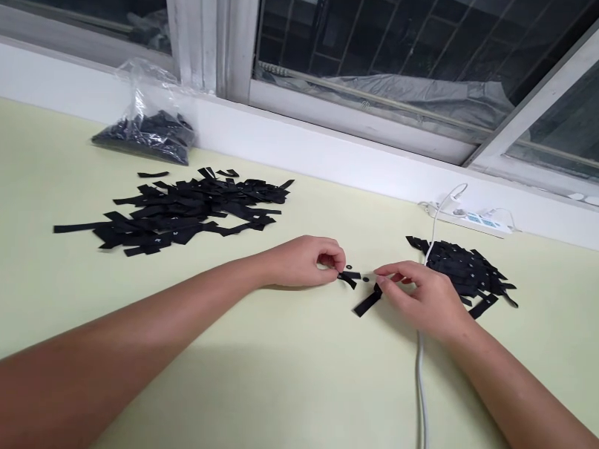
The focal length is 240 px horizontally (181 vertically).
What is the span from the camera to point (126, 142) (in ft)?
1.690

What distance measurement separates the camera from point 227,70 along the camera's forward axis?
57.1cm

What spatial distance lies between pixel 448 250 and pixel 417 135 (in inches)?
16.49

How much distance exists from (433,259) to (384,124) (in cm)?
47.2

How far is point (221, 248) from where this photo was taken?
36.3 cm

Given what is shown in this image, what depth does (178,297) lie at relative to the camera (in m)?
0.239

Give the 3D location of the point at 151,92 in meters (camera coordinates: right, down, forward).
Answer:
(-0.299, -0.363, 0.529)

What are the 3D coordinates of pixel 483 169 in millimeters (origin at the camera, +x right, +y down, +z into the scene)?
(502, -199, 567)

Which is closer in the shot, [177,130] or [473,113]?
[177,130]

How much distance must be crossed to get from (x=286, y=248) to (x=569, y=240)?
900 millimetres

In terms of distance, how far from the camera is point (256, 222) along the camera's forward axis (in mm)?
419

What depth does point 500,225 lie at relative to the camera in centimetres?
55.9

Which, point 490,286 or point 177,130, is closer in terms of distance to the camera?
point 490,286

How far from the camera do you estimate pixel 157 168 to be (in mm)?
505

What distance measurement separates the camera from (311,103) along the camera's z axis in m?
0.594

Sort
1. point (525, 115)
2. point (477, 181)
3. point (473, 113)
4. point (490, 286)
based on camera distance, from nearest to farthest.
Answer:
point (490, 286) < point (525, 115) < point (477, 181) < point (473, 113)

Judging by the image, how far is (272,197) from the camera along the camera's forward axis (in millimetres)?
486

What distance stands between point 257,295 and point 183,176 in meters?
0.355

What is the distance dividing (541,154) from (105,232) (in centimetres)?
125.2

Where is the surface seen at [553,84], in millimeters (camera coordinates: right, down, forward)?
(516, -380, 386)

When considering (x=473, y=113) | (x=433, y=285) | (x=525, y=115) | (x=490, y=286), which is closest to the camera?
(x=433, y=285)

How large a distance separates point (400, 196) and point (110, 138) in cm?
65.8

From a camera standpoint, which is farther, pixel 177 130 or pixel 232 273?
pixel 177 130
